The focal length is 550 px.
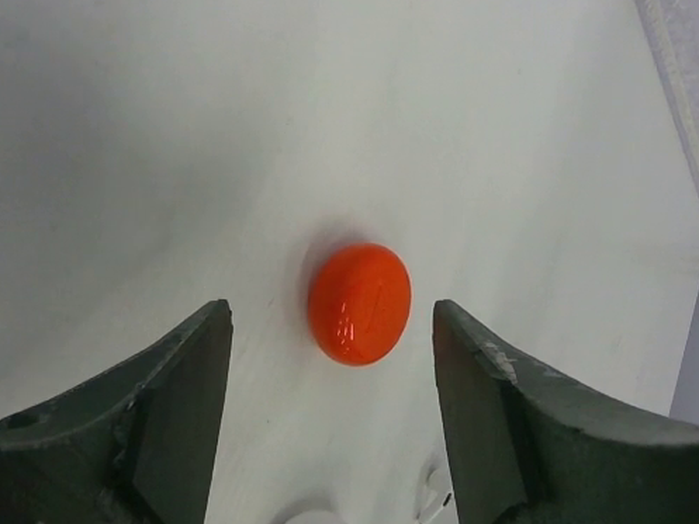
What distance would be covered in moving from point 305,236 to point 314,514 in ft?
0.387

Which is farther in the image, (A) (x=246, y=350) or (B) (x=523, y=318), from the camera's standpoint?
(B) (x=523, y=318)

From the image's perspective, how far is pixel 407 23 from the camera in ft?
0.761

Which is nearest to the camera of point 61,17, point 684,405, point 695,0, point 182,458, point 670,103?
point 182,458

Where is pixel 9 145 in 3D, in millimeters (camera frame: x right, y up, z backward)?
(-84, 29, -131)

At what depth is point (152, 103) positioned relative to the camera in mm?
156

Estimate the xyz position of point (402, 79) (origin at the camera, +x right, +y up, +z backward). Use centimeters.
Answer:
(2.3, 7.9, -23.5)

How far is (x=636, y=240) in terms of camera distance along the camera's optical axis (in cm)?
50.6

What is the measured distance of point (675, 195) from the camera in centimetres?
58.7

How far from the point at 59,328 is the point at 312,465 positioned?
124 millimetres

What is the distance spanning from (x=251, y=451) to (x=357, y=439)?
61mm

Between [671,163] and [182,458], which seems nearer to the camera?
[182,458]

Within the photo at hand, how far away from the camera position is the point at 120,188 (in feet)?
0.503

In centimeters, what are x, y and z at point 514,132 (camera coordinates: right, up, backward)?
(9.4, 7.4, -31.2)

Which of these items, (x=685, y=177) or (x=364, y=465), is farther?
(x=685, y=177)

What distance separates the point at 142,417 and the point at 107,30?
4.42 inches

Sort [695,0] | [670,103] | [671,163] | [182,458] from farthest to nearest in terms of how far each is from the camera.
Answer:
[671,163] → [670,103] → [695,0] → [182,458]

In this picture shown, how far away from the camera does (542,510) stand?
0.074m

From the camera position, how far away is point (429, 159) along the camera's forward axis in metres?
0.258

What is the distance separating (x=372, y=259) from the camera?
0.211 meters

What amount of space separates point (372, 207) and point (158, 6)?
0.114m

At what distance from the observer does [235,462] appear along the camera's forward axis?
0.654ft

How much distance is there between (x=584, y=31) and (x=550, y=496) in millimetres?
368
